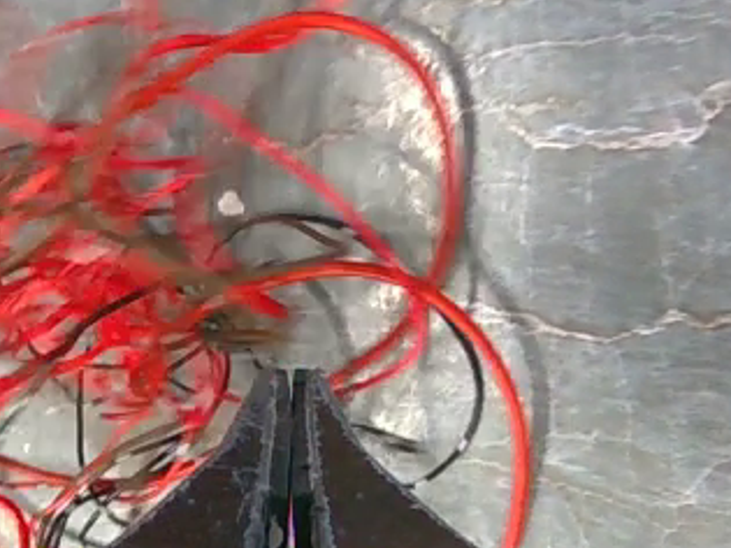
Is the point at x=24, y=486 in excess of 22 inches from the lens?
Nope.
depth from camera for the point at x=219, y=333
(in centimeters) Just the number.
22.5
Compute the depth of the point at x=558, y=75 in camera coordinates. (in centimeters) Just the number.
18.4
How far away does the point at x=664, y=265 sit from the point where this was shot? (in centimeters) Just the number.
18.3
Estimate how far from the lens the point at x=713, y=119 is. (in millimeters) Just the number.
174
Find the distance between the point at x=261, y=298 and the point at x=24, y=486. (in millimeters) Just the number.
112
